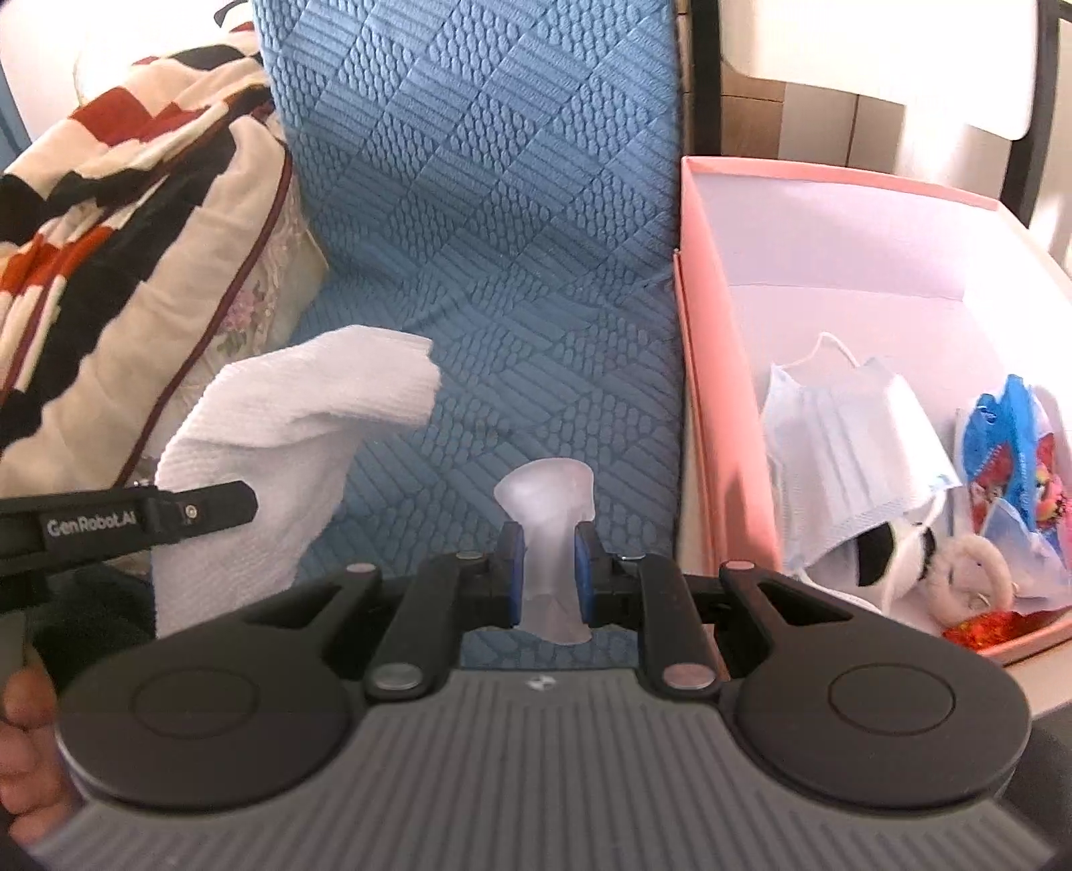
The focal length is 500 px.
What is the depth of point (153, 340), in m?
0.29
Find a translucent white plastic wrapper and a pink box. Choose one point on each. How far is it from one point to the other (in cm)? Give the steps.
Translucent white plastic wrapper: pixel (549, 497), depth ≈ 14.6 cm
Pink box: pixel (928, 279), depth ≈ 34.9 cm
Gap across the image ≈ 38.5 cm
Depth gap = 34.9 - 14.6 = 20.3 cm
Distance = sqrt(gap across the image^2 + depth gap^2) = sqrt(38.5^2 + 20.3^2) = 43.5 cm
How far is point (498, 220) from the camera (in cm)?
42.6
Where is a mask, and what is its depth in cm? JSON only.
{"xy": [857, 457], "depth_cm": 20.8}
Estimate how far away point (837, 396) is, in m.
0.24
